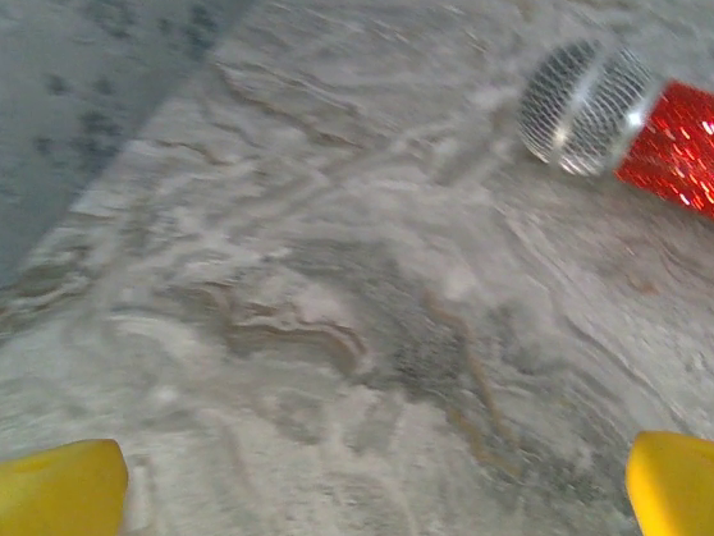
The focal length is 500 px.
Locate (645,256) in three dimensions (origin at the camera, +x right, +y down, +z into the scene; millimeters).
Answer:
(110, -4, 188)

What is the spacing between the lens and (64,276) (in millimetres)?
217

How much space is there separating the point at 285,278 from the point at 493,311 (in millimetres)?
82

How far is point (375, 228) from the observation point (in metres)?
0.211

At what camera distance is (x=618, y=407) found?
6.26 inches

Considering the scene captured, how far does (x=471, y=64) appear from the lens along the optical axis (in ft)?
0.859

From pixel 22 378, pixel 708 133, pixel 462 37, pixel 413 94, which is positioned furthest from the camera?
pixel 462 37

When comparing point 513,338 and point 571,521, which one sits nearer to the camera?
point 571,521

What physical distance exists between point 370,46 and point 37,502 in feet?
0.874

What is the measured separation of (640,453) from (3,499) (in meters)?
0.102

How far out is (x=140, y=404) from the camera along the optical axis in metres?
0.180

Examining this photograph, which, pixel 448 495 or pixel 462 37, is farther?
pixel 462 37

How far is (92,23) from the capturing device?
27.9cm

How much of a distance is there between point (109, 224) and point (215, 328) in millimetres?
82

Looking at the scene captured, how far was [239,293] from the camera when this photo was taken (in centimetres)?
20.1

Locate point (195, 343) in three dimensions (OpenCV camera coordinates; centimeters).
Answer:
(-6.2, 2.9, 19.1)

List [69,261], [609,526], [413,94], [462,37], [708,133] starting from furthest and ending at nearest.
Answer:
[462,37]
[413,94]
[69,261]
[708,133]
[609,526]

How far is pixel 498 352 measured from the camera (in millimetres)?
174

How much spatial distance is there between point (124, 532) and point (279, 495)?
0.163 ft

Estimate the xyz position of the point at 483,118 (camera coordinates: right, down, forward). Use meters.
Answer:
(0.060, -0.071, 0.239)

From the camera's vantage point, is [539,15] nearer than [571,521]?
No

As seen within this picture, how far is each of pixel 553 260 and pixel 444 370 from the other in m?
0.062

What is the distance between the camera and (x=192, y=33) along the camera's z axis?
13.53 inches
